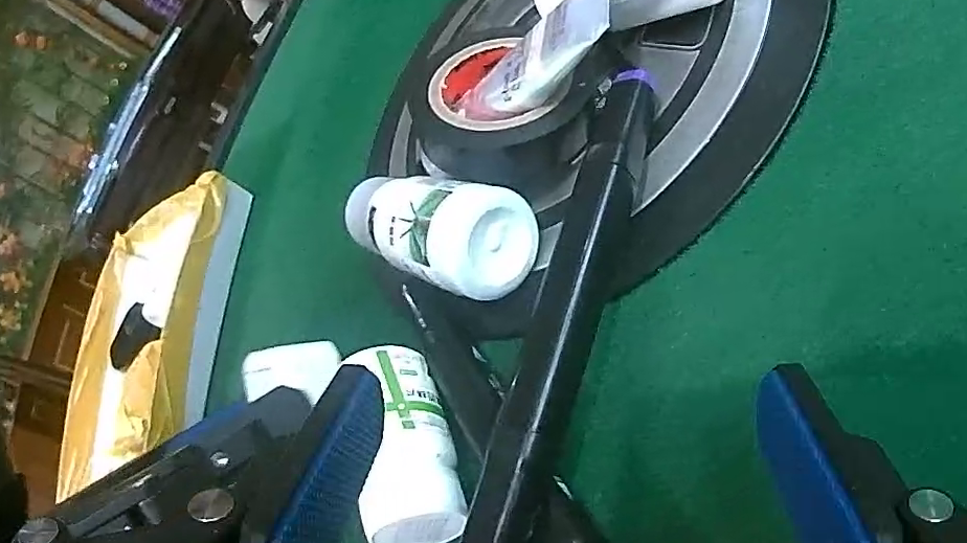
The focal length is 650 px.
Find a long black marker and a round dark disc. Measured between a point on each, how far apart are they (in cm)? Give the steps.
Long black marker: at (572, 298), depth: about 15.5 cm
Round dark disc: at (729, 67), depth: about 18.2 cm
Gap across the image: about 7.9 cm
Depth gap = 18.2 - 15.5 = 2.7 cm
Distance = sqrt(gap across the image^2 + depth gap^2) = sqrt(7.9^2 + 2.7^2) = 8.3 cm
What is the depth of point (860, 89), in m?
0.151
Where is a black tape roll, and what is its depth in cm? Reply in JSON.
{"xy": [526, 157], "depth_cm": 18.2}
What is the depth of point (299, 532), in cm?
7.3
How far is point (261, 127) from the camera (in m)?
0.479
